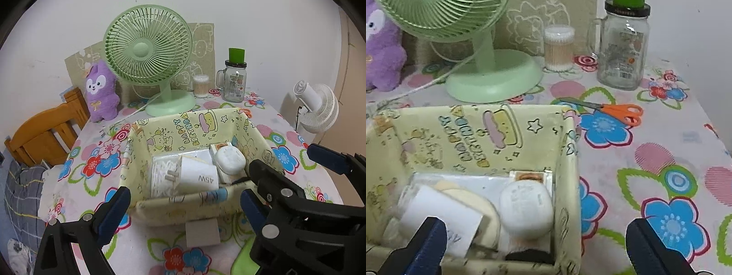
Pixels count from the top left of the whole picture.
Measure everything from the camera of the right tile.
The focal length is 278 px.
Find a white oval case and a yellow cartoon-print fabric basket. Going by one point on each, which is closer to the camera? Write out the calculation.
White oval case: pixel (526, 208), depth ≈ 22.3 cm
Yellow cartoon-print fabric basket: pixel (457, 137), depth ≈ 26.6 cm
Compare the depths: 22.3 < 26.6
Closer: white oval case
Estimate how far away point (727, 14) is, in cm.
45.5
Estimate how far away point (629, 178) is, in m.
0.303
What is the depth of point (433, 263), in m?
0.093
